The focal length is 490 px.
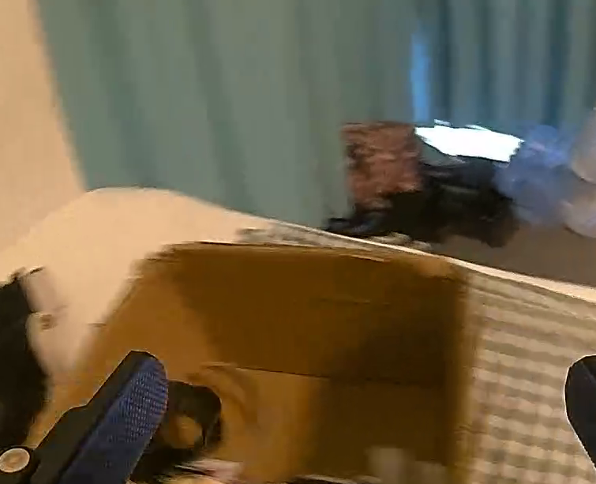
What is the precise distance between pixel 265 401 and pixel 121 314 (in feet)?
0.48

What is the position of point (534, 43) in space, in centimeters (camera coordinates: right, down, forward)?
(90.7, -78.0, 161.7)

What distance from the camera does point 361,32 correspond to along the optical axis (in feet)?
4.95

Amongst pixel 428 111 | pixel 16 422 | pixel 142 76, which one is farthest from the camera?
pixel 428 111

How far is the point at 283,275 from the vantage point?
0.32m

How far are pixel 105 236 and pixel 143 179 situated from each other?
30.1 centimetres

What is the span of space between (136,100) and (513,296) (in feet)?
2.31

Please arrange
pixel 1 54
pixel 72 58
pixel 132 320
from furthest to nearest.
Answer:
1. pixel 72 58
2. pixel 1 54
3. pixel 132 320

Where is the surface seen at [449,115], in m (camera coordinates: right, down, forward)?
(0.653, -0.551, 1.988)

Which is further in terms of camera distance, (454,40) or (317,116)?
(454,40)

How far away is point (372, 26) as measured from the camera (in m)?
1.54

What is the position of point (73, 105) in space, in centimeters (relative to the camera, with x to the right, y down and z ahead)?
(-37.8, -21.7, 71.9)

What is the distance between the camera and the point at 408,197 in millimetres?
1438

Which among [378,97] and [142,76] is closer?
[142,76]

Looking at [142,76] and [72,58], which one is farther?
[142,76]

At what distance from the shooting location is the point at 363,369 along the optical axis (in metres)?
0.37

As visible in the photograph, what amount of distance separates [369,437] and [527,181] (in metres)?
1.32

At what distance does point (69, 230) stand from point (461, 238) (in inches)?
46.31

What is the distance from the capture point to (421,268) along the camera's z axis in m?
0.28

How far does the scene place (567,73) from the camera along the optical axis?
1.59m

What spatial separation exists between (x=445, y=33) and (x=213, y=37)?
124.3 centimetres

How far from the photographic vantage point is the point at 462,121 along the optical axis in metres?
1.98

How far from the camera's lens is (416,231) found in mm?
1410
